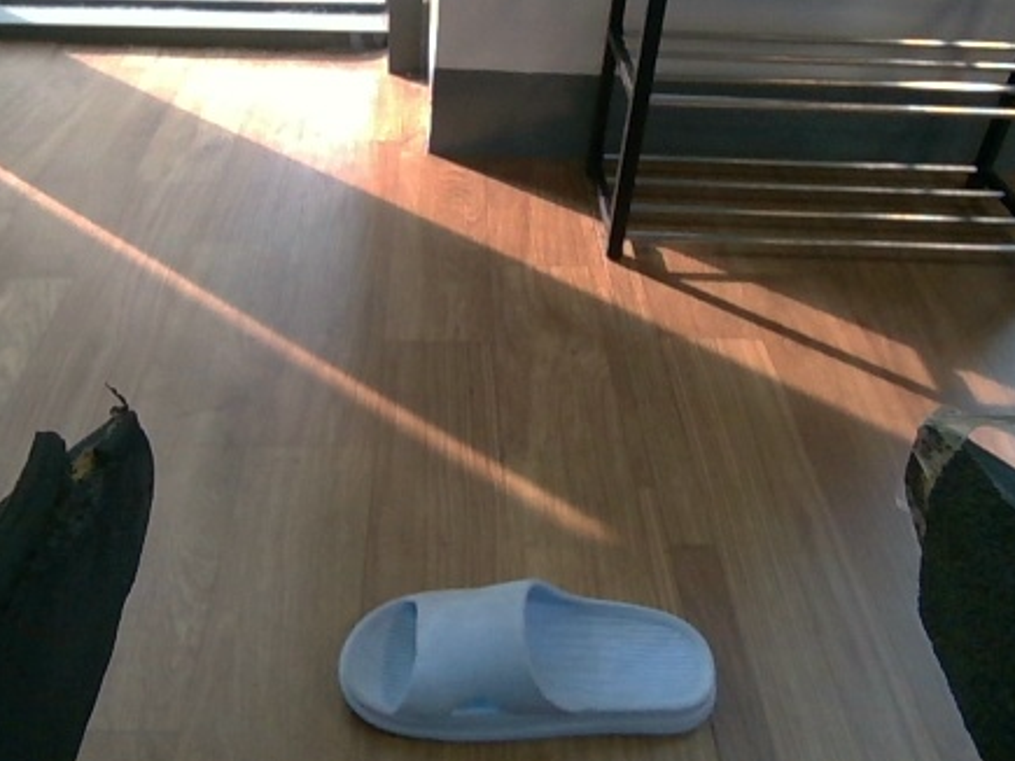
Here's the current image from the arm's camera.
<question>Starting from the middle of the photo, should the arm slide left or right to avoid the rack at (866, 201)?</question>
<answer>Left.</answer>
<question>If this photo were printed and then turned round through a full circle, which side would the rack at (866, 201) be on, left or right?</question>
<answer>Right.</answer>
